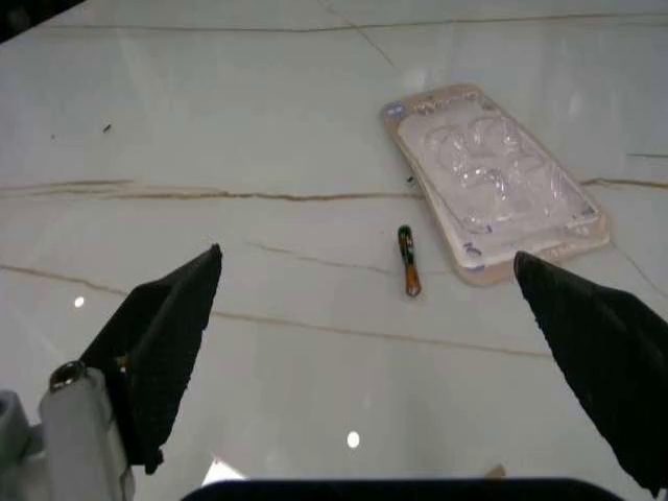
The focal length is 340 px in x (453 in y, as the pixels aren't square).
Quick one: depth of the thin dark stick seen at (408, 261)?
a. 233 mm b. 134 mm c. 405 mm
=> a. 233 mm
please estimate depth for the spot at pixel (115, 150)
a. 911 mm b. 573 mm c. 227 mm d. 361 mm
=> d. 361 mm
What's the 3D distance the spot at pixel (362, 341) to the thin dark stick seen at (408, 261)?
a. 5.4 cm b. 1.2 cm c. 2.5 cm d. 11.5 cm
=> a. 5.4 cm
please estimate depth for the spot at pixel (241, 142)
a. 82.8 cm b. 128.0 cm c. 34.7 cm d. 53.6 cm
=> c. 34.7 cm
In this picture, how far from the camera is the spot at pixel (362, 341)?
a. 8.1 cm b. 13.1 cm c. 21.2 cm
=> c. 21.2 cm
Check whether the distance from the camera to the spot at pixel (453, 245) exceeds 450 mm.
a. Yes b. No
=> b. No
